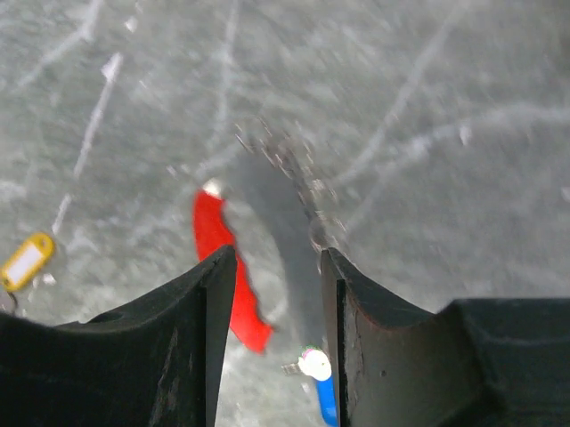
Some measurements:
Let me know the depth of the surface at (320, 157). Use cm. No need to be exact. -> 25 centimeters.
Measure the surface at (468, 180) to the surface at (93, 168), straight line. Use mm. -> 269 millimeters.
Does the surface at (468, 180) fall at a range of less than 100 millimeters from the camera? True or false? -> False.
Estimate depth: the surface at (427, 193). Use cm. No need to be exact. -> 24 centimeters.
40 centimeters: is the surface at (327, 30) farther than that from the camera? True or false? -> False.
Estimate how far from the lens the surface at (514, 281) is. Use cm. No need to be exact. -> 23 centimeters.
